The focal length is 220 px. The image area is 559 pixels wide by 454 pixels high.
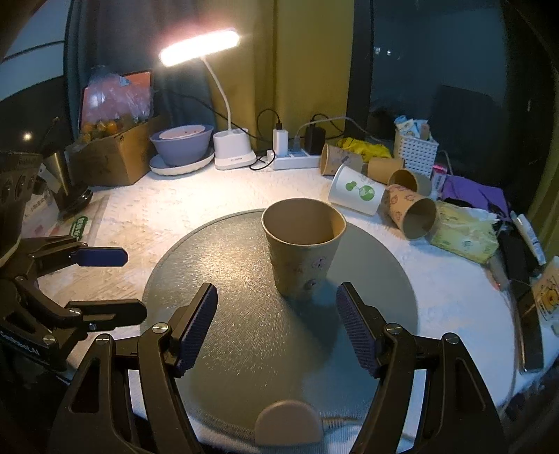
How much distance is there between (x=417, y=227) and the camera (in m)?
0.29

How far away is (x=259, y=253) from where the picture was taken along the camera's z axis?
0.878 feet

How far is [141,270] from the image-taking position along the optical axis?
0.24 m

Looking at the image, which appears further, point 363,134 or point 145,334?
point 363,134

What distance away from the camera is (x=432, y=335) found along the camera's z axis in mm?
162

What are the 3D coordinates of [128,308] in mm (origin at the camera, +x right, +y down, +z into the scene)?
(-88, 47, 100)

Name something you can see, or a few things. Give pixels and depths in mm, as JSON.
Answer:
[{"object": "desk lamp", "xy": [232, 147], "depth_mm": 495}, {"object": "cardboard box", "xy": [112, 157], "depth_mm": 367}, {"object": "power strip", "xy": [295, 161], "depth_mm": 479}, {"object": "white basket", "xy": [416, 152], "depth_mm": 390}, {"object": "bowl", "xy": [183, 145], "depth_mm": 427}]

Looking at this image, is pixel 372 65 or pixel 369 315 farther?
pixel 372 65

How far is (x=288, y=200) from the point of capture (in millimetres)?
205

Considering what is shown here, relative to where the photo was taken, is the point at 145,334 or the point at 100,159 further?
the point at 100,159

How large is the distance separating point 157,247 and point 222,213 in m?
0.12

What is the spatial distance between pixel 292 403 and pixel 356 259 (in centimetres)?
18.5

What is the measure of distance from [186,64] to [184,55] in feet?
0.59

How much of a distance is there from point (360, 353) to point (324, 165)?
44.2cm

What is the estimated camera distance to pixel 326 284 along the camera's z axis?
8.97 inches

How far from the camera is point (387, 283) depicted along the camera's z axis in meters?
0.22

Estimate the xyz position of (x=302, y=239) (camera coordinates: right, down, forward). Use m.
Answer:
(0.026, 0.011, 0.224)

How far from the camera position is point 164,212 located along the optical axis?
339 millimetres
